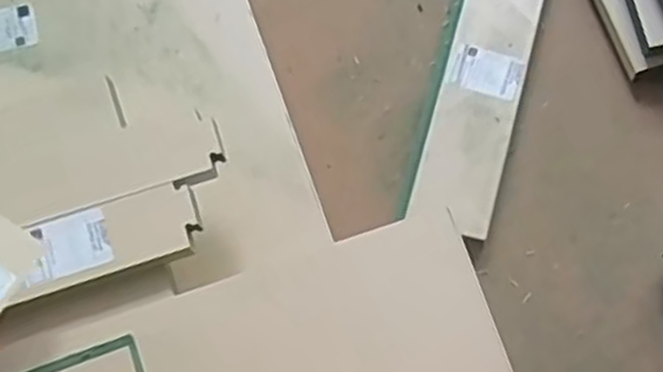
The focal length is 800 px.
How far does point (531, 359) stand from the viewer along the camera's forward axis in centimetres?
59.1

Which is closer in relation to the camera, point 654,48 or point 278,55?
point 654,48

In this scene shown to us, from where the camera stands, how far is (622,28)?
2.132 ft

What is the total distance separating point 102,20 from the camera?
67.7cm

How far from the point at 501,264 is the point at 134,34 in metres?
0.345

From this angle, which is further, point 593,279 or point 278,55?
point 278,55

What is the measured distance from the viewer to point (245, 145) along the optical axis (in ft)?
2.064

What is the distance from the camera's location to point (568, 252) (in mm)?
612

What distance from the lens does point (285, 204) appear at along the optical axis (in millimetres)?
618

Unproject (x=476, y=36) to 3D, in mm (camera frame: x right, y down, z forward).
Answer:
(121, -124, 662)

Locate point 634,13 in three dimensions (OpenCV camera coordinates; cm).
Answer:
(25.0, -14.3, 64.3)

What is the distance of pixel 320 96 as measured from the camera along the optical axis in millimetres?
681

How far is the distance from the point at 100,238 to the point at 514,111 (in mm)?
330

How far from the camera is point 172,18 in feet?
2.214

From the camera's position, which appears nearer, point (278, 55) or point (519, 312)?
point (519, 312)

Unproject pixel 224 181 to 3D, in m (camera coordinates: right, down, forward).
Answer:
(-0.077, -0.002, 0.605)

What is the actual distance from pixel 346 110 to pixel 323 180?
0.214ft

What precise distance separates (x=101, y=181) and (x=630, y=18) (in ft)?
1.437

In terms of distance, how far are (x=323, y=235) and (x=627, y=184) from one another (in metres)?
0.246

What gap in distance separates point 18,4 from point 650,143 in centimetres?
52.3

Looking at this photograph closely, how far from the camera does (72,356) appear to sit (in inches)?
20.77
